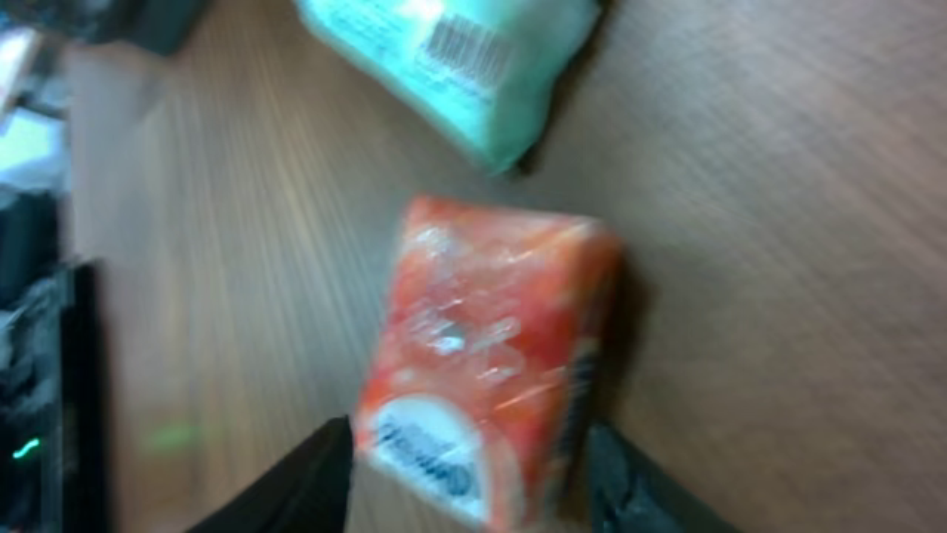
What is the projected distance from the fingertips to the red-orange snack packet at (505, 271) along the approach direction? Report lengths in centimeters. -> About 3 centimeters, forward only.
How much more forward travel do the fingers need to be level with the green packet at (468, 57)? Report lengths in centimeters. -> 7 centimeters or so.
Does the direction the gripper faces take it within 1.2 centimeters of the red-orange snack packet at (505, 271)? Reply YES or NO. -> NO
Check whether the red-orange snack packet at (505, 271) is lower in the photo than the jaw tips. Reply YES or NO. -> NO.
